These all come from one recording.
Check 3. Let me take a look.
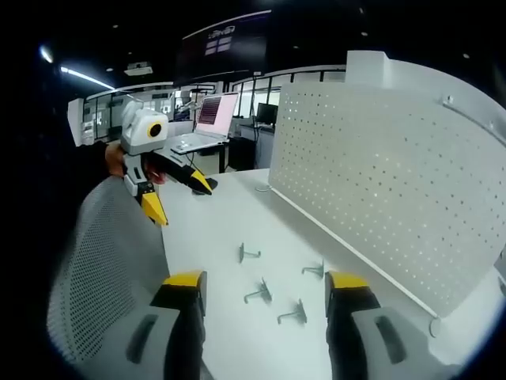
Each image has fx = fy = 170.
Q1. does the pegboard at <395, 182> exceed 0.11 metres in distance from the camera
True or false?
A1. True

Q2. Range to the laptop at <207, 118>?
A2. Roughly 0.820 metres

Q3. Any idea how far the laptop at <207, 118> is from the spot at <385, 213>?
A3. Roughly 0.903 metres

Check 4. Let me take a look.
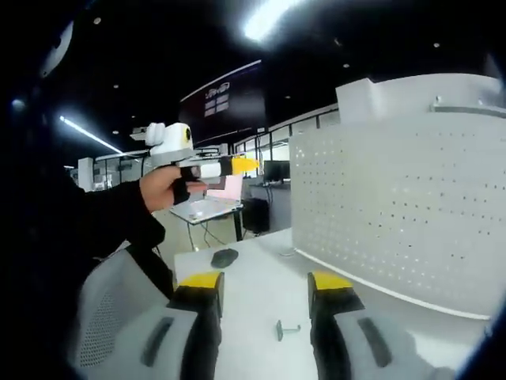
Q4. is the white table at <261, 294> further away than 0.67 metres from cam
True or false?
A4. False

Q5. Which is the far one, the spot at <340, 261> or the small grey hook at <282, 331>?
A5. The spot at <340, 261>

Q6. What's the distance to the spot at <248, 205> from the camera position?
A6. Roughly 2.751 metres

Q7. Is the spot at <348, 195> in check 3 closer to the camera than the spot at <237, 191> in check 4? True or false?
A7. True

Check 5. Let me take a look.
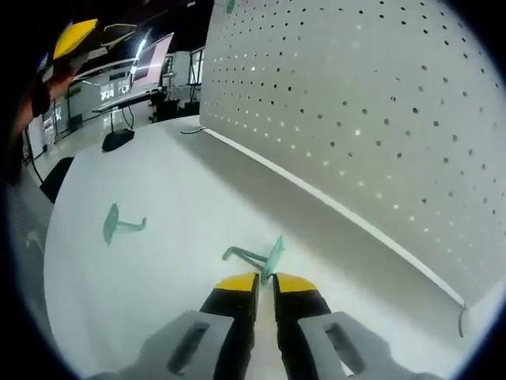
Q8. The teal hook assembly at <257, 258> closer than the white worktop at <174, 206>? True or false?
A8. True

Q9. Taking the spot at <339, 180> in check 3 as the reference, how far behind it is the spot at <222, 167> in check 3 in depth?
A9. Roughly 0.608 metres

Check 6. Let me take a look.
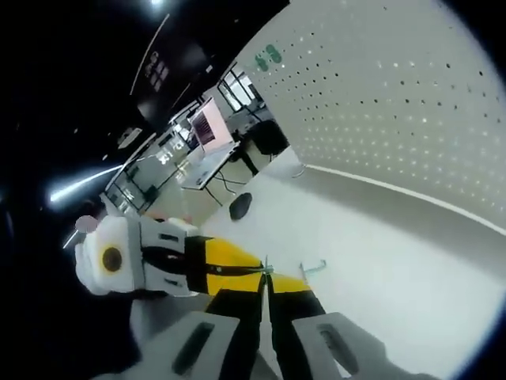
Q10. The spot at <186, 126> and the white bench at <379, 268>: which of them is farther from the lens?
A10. The spot at <186, 126>

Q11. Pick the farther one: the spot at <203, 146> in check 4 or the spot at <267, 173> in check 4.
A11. The spot at <267, 173> in check 4

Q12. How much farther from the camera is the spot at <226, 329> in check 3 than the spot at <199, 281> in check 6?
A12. 0.051 metres

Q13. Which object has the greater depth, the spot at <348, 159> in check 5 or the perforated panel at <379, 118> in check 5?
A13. The spot at <348, 159> in check 5

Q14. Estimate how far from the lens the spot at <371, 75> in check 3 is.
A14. Roughly 1.717 metres

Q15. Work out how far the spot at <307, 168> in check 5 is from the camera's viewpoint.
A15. Roughly 0.217 metres

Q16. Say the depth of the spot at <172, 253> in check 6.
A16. Roughly 0.134 metres

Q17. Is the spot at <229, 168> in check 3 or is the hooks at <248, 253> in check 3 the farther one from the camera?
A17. The spot at <229, 168> in check 3

